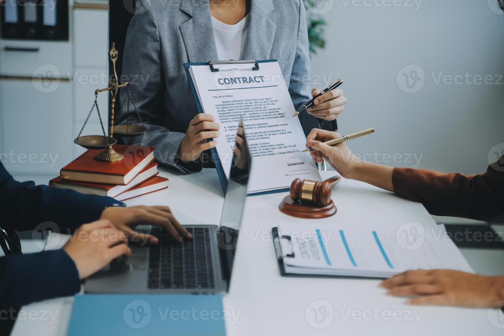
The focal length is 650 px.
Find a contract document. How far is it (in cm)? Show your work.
Pixel: (365, 251)
Edge pixels: (280, 246), (463, 257)
Size in the image = sqrt((463 - 280)^2 + (257 - 246)^2) = 183 px
Actual size: about 28.9 cm
Depth = focal length * actual size / size in the image = 650 * 28.9 / 183 = 102.7 cm
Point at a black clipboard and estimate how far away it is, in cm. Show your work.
Pixel: (200, 110)
Edge pixels: (216, 60), (247, 195)
Size in the image = sqrt((247 - 216)^2 + (195 - 60)^2) = 139 px
Actual size: about 27.1 cm
Depth = focal length * actual size / size in the image = 650 * 27.1 / 139 = 126.7 cm
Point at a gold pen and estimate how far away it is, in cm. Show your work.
Pixel: (345, 138)
Edge pixels: (301, 151), (374, 129)
Size in the image = sqrt((374 - 301)^2 + (151 - 129)^2) = 76 px
Actual size: about 15.2 cm
Depth = focal length * actual size / size in the image = 650 * 15.2 / 76 = 130.0 cm
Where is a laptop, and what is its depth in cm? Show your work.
Pixel: (190, 255)
Edge pixels: (85, 291), (250, 165)
Size in the image = sqrt((250 - 85)^2 + (291 - 165)^2) = 208 px
Actual size: about 31.6 cm
Depth = focal length * actual size / size in the image = 650 * 31.6 / 208 = 98.8 cm
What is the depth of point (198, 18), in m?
1.451
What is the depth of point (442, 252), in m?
1.028
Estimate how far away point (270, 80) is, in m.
1.336
